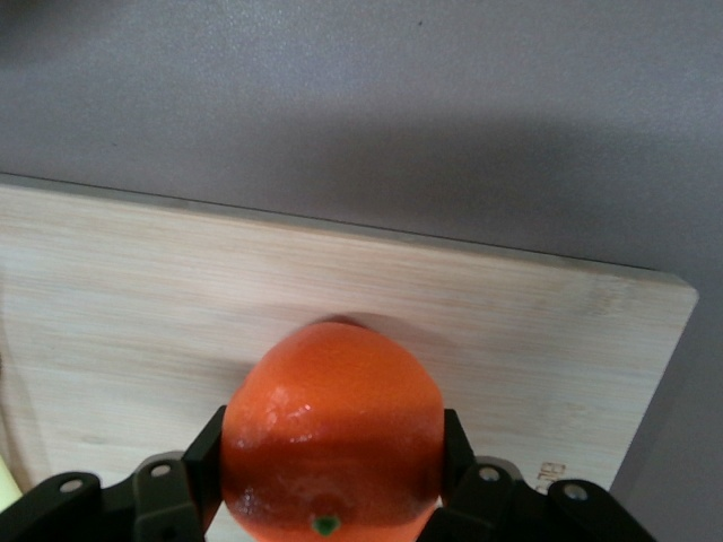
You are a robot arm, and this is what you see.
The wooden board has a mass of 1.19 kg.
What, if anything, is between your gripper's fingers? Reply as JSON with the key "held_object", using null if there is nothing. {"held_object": "orange fruit"}
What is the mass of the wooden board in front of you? 1.19 kg
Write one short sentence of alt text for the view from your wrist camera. A black gripper closes around a shiny orange fruit above a pale wooden board on a grey surface.
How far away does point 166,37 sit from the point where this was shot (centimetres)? about 14.2 centimeters
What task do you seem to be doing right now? Picking up or placing a fruit
